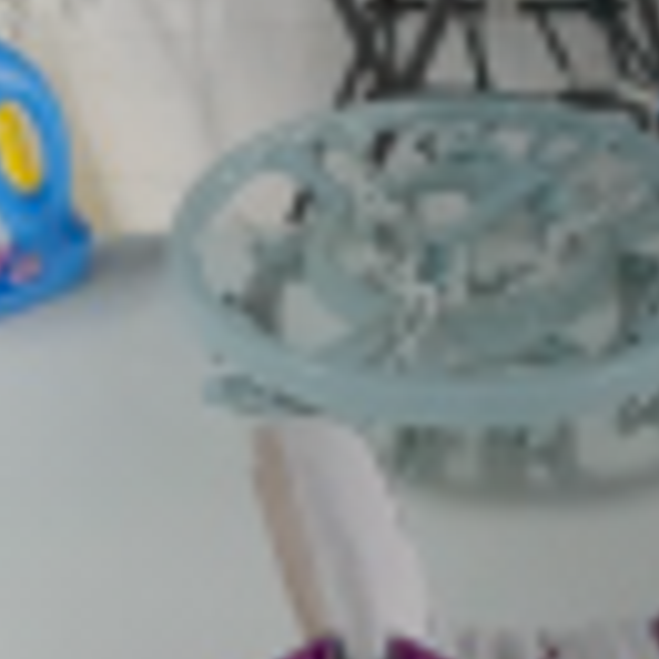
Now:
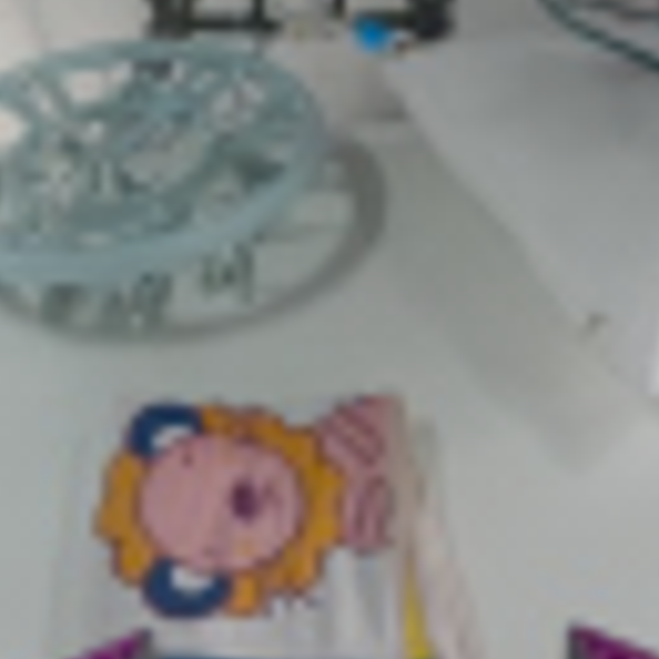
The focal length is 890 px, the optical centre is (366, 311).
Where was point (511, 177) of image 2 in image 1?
out of view
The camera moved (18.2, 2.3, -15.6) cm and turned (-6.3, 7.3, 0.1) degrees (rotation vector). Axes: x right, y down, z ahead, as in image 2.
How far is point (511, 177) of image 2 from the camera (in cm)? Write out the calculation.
Match in image 1: out of view, so can't triangulate
Depth by eye ≈ 57.4 cm
